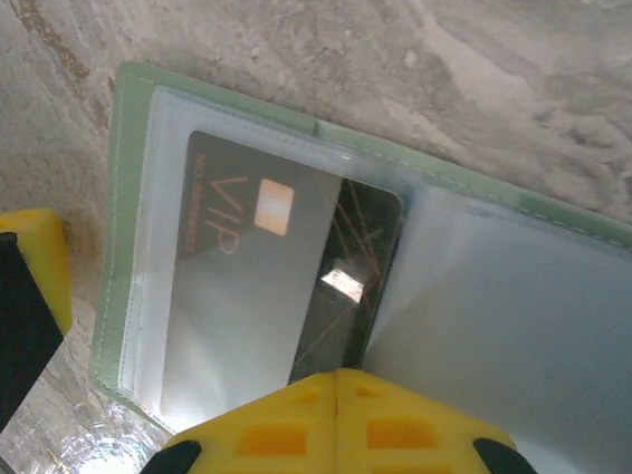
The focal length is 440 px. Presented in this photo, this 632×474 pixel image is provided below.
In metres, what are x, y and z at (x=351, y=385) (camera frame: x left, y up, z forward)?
(-0.007, -0.028, 0.084)

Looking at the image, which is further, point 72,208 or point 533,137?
point 72,208

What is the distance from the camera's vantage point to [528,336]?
0.08m

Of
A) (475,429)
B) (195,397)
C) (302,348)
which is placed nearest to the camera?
(475,429)

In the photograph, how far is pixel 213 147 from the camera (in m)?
0.11

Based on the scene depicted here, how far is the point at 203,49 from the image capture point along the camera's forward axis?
10.8 cm

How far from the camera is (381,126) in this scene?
0.295ft

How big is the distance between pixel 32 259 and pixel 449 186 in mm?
109

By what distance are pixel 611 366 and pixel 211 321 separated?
0.311 feet

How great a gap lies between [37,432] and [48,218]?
4.31 inches

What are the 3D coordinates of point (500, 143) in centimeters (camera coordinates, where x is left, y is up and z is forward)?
(-3.4, 1.7, 7.9)

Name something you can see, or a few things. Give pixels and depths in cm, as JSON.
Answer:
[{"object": "black VIP credit card", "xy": [235, 278], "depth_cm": 11.5}, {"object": "card holder", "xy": [120, 239], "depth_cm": 13.6}]

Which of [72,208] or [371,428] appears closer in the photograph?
[371,428]

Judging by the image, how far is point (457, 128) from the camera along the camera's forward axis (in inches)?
3.26

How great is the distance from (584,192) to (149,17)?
0.11m

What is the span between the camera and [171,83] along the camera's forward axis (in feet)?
0.37

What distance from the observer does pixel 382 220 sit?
0.09 meters

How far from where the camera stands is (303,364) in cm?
11.0
